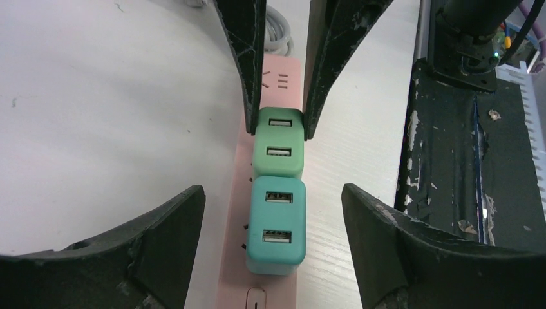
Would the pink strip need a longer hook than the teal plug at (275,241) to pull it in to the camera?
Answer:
yes
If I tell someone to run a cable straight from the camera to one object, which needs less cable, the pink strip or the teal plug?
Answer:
the teal plug
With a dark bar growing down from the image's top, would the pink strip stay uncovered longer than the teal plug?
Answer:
no
